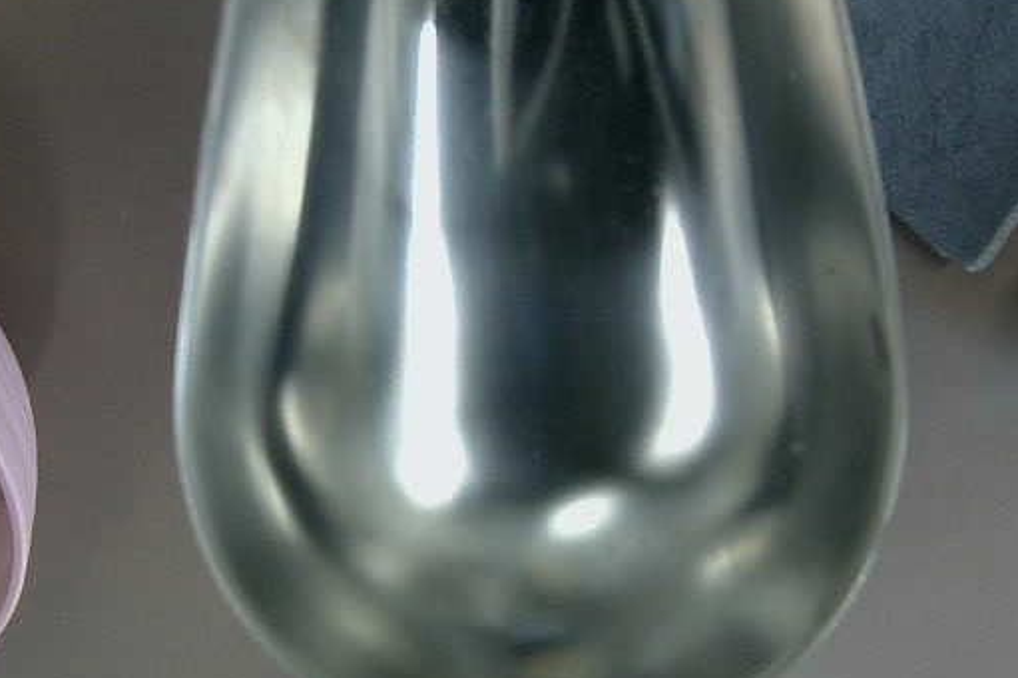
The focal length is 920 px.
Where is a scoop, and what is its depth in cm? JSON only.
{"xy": [542, 379], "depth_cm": 14.2}
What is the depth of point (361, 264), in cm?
14.6
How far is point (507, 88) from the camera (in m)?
0.147
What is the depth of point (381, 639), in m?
0.135
